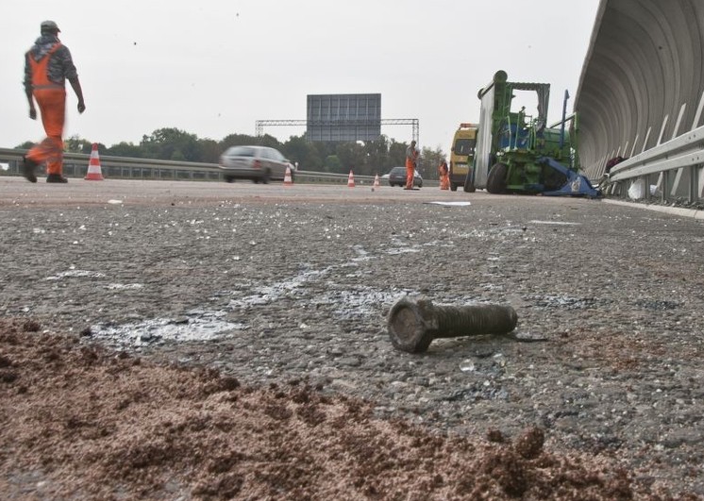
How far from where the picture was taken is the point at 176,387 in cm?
152

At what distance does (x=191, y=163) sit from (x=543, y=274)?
32.7 m

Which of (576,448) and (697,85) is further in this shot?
(697,85)

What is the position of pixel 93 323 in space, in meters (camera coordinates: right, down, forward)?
(-0.76, 0.21, 2.09)

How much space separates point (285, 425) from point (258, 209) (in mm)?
5532

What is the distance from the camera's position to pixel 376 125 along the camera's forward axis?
68.3m

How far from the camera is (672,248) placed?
4.36 meters

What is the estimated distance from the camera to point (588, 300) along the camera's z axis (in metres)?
2.60

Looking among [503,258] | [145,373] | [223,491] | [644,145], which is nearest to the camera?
[223,491]

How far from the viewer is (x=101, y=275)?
9.40ft

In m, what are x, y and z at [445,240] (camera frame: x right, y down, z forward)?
(0.61, -0.07, 4.63)

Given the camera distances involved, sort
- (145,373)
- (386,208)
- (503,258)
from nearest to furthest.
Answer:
(145,373) < (503,258) < (386,208)

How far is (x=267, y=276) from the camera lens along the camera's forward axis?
9.75ft

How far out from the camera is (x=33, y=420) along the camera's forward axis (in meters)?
1.31

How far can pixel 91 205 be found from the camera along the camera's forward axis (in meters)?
6.47

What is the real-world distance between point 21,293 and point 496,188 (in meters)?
15.9

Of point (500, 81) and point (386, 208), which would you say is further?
point (500, 81)

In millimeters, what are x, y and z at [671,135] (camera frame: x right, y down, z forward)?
(8561, -3085, 19120)

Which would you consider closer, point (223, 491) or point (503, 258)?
point (223, 491)

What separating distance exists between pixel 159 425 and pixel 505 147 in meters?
17.7

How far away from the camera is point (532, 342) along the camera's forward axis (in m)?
1.97

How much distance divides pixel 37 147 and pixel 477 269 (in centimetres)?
1020

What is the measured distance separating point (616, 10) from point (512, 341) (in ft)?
69.5
